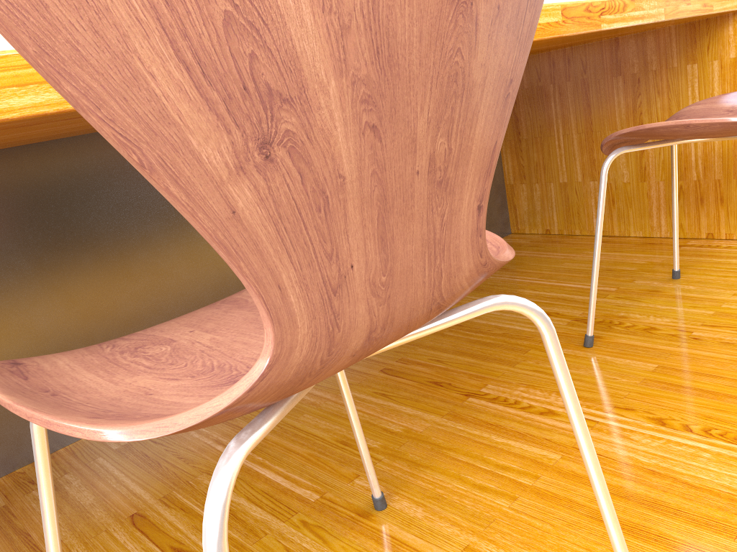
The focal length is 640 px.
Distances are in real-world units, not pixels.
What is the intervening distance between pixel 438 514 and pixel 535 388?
0.35 meters

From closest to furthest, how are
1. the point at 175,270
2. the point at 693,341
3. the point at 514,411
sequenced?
the point at 514,411
the point at 693,341
the point at 175,270

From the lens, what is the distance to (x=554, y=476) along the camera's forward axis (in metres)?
0.85

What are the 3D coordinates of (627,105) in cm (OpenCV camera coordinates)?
(70, -46, 174)

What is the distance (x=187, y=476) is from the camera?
3.36ft

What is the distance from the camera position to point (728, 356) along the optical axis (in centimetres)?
107

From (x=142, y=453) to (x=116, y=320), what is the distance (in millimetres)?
279

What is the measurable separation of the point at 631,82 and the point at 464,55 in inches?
60.5

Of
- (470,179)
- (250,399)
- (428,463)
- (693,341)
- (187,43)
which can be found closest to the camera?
(187,43)

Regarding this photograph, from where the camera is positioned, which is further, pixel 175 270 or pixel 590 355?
pixel 175 270

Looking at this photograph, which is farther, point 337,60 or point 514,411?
point 514,411

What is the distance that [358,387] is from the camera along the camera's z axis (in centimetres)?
123

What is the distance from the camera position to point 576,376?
110cm

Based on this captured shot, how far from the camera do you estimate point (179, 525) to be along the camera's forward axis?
0.90 metres

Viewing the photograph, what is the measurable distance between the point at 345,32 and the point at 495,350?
104 centimetres

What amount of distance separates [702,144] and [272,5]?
164 cm

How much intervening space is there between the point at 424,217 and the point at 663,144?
92 centimetres

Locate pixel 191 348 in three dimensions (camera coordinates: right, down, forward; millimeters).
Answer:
(-135, 55, 489)

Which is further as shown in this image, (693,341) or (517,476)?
(693,341)

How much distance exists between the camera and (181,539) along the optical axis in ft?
2.86

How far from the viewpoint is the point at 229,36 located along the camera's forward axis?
27 cm

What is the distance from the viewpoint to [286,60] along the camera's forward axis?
0.94 ft

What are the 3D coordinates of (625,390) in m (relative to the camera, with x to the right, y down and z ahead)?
(0.41, 0.19, 1.03)
